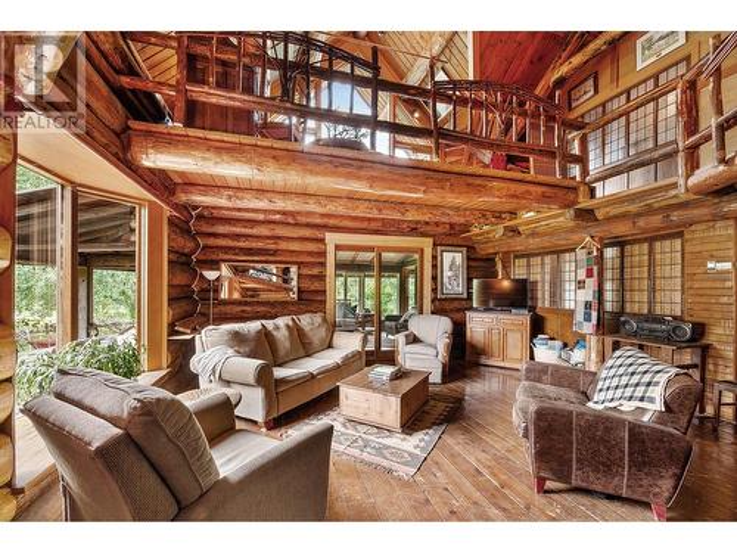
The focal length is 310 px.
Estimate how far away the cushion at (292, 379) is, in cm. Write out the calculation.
Endpoints: (273, 379), (312, 374)
True size ≈ 40.5 cm
Size in the image = √((312 - 273)² + (379 - 374)²) = 39 px
Distance from the camera = focal length × true size / size in the image = 310 × 40.5 / 39 = 321.9 cm
